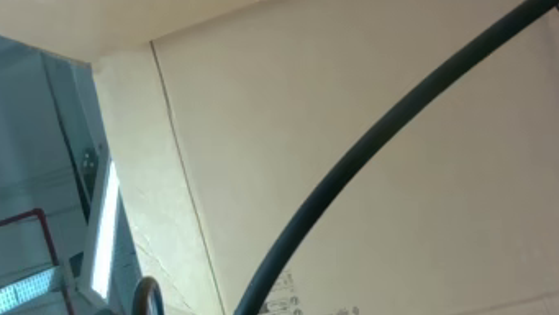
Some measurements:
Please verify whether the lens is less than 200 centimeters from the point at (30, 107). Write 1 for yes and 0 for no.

0

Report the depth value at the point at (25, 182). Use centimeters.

288.9 centimeters

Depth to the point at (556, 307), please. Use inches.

35.4 inches

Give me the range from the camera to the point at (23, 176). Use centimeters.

290.0 centimeters

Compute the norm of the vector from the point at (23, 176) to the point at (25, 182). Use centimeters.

4.1 centimeters

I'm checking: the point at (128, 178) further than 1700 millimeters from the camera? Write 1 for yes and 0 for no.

0

